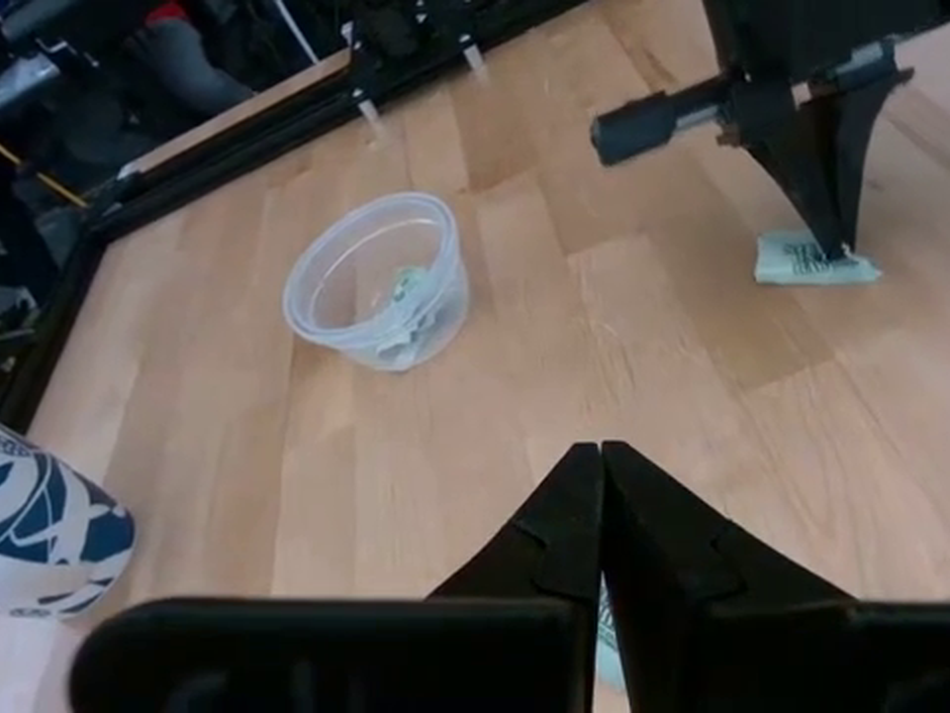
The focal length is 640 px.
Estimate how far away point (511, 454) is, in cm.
30.3
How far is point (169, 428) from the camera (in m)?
0.418
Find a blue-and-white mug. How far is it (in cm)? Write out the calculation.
Pixel: (16, 533)
Edge pixels: (17, 434), (17, 614)
Apparent span = 614 - 434 = 180 px
Physical span ≈ 9.1 cm
Depth = focal length × physical span / apparent span = 640 × 9.1 / 180 = 32.4 cm
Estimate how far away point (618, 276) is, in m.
0.346
